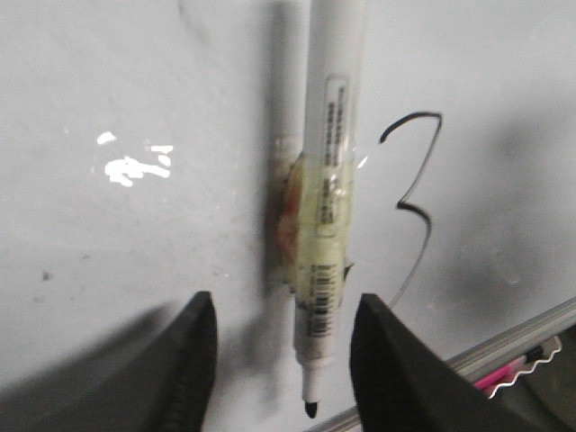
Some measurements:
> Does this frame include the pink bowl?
no
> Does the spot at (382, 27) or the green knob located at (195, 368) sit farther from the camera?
I can't spot any green knob.
